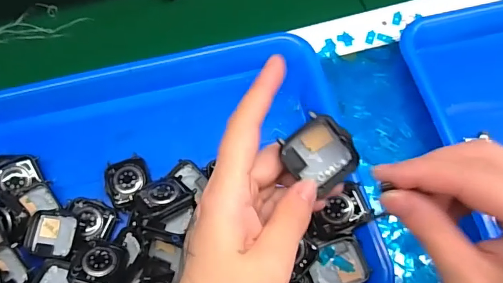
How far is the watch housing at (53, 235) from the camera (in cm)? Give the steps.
Edge pixels: (25, 235), (75, 235)
True size ≈ 4.1 cm
Apparent size = 75 − 25 = 50 px
Focal length ≈ 420 px
Depth = focal length × true size / apparent size = 420 × 4.1 / 50 = 34.4 cm
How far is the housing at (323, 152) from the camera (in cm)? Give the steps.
Edge pixels: (292, 179), (348, 132)
True size ≈ 4.3 cm
Apparent size = √((348 − 292)² + (179 − 132)²) = 73 px
Depth = focal length × true size / apparent size = 420 × 4.3 / 73 = 24.7 cm
